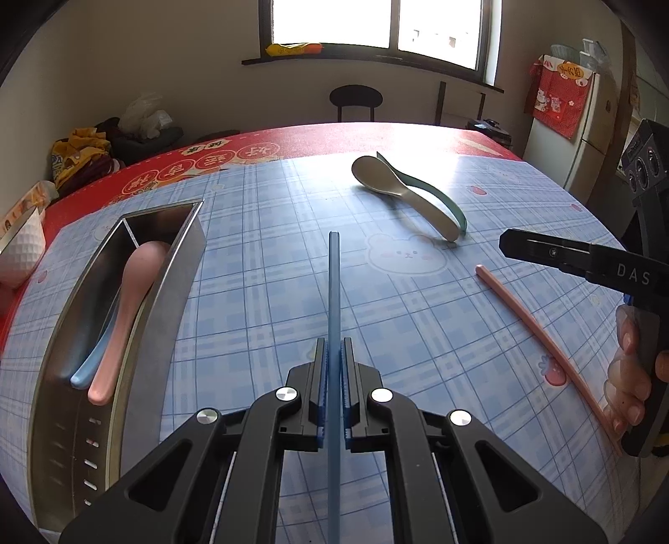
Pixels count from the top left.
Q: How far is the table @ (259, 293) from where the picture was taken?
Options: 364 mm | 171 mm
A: 171 mm
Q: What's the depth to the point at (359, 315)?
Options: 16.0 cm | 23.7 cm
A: 16.0 cm
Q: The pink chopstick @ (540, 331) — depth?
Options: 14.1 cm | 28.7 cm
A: 14.1 cm
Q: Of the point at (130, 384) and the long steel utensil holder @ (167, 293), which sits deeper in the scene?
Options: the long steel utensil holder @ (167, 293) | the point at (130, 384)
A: the long steel utensil holder @ (167, 293)
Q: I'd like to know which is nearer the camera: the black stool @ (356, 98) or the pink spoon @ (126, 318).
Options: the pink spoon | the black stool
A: the pink spoon
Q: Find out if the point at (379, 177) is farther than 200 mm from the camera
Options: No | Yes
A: Yes
